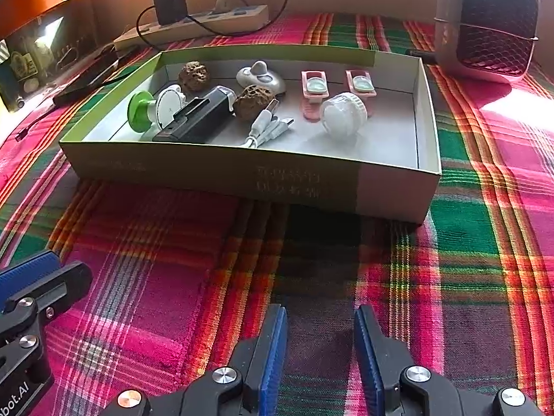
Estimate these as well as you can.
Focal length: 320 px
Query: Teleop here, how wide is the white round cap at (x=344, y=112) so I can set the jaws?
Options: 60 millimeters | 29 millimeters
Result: 29 millimeters
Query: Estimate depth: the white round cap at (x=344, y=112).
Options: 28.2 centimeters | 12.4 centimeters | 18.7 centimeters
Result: 18.7 centimeters
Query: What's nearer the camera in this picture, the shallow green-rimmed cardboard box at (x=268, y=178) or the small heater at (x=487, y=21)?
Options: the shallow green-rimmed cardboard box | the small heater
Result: the shallow green-rimmed cardboard box
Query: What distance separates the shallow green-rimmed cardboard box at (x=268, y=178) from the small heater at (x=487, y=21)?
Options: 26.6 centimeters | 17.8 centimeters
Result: 26.6 centimeters
